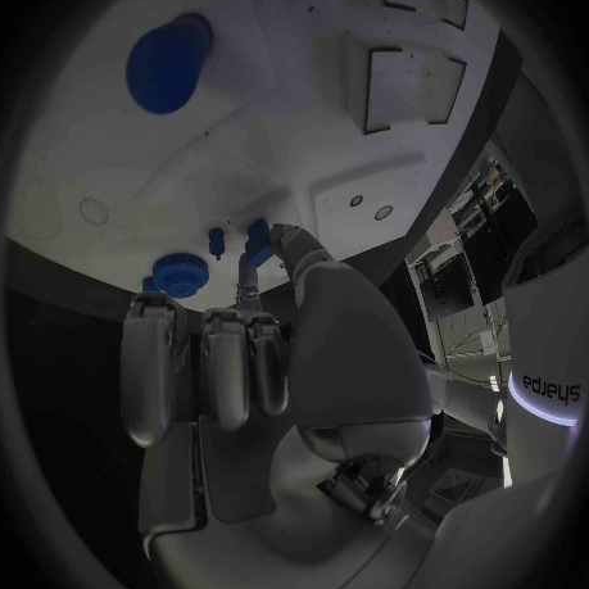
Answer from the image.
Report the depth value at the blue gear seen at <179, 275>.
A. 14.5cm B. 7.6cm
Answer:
A. 14.5cm
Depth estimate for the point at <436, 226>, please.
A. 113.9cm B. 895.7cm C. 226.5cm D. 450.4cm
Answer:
A. 113.9cm
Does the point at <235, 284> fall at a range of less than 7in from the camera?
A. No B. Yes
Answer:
A. No
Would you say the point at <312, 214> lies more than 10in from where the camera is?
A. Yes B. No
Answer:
B. No
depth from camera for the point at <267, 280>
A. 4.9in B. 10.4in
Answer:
B. 10.4in
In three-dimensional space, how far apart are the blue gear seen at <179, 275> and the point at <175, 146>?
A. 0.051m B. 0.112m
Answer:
B. 0.112m
